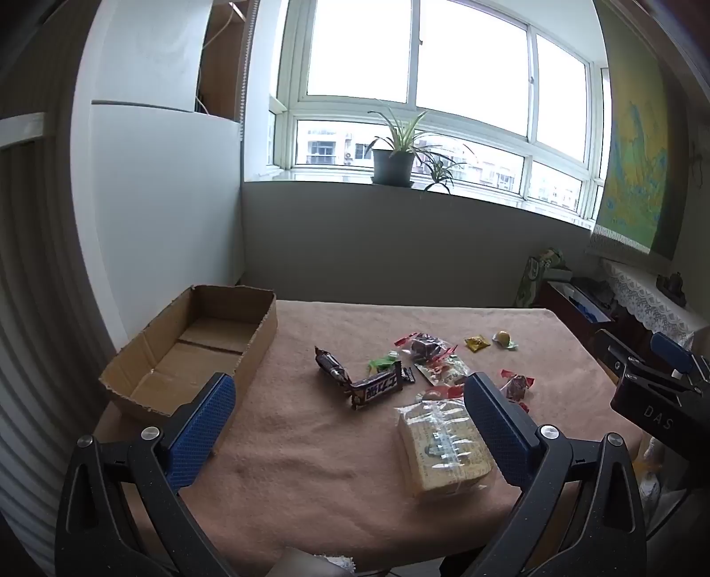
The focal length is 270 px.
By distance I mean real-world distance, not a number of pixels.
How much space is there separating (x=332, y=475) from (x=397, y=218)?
800 mm

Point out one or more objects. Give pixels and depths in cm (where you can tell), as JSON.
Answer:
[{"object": "green candy", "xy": [380, 364]}, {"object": "dark chocolate bar", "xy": [377, 386], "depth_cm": 31.4}, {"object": "wrapped cracker pack", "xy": [444, 448], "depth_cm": 22.2}, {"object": "cardboard box", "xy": [195, 351], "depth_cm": 36.6}, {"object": "counter", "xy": [311, 444], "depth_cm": 26.0}, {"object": "smaller dark-wrapped bar", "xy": [331, 364], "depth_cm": 34.1}]

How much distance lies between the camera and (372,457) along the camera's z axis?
25.0cm

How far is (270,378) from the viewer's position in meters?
0.344

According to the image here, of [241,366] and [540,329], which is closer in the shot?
[241,366]

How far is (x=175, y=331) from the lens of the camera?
0.379 m

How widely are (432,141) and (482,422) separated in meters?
1.713

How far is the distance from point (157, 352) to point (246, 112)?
76.3 cm

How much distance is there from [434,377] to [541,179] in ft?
6.395

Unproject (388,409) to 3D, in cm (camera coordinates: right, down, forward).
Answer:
(4.7, 14.0, 31.2)

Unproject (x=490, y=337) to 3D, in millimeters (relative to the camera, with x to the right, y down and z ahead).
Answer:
(259, 80, 453)

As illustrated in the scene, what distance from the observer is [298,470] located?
0.752 feet

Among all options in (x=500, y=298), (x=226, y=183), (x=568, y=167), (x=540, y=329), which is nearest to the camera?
(x=540, y=329)

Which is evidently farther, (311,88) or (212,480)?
(311,88)

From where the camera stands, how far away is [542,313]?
1.751 ft

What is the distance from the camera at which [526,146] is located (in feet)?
4.482

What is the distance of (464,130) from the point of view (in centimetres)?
134.9

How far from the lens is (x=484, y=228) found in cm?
89.9
